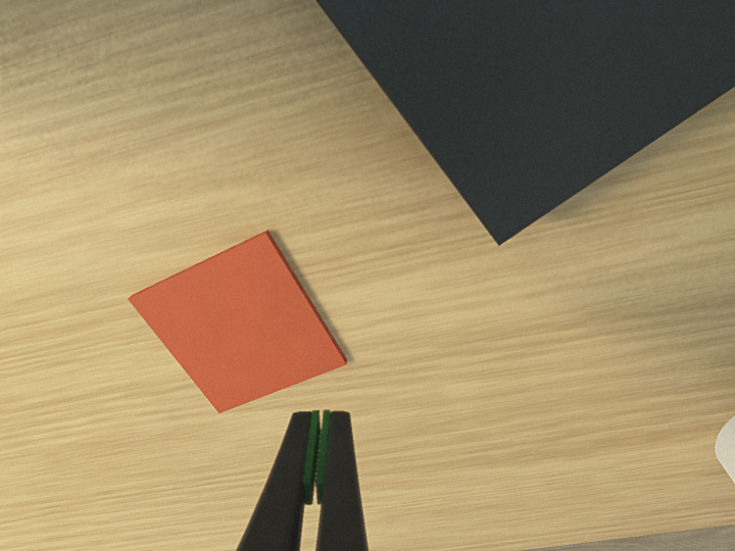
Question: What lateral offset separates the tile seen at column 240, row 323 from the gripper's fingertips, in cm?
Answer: Left 4.2 centimeters

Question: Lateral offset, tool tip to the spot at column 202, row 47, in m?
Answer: Left 0.043 meters

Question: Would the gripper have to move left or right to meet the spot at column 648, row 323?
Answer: Right

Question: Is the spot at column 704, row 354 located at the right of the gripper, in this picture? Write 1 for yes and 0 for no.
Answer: 1

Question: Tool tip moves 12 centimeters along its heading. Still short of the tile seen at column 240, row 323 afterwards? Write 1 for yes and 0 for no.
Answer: 0

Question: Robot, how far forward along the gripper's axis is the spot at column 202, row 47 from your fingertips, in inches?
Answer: 3.5 inches

